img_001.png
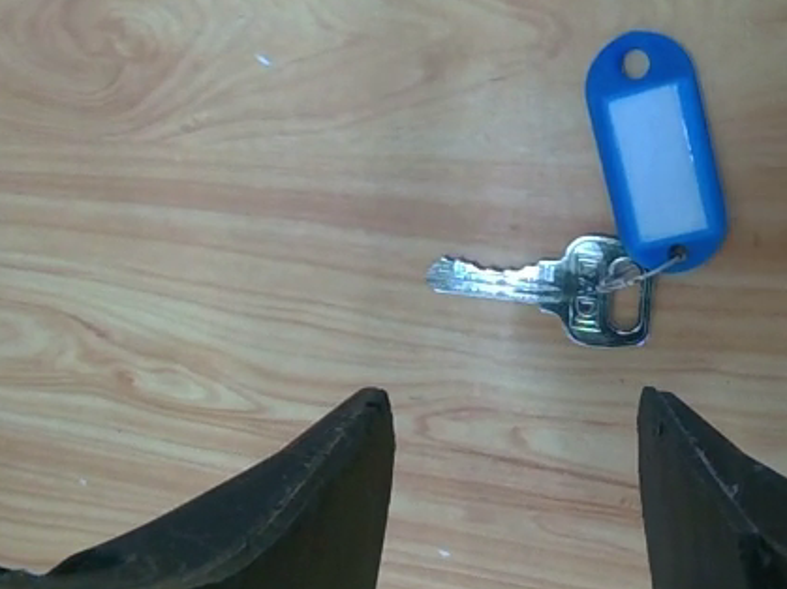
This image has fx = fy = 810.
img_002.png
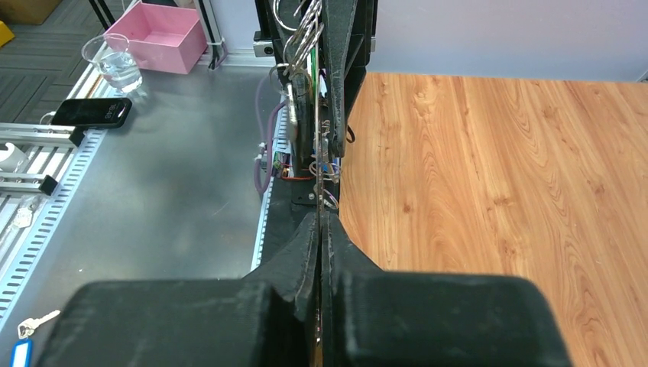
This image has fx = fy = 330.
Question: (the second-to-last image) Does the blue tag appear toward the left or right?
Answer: Right

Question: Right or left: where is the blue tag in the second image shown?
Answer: Left

